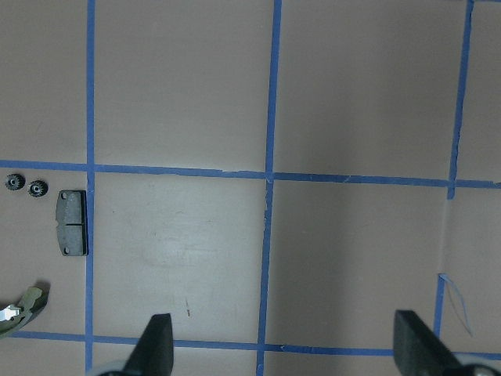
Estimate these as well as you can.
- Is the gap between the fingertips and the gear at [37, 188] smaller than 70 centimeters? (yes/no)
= Yes.
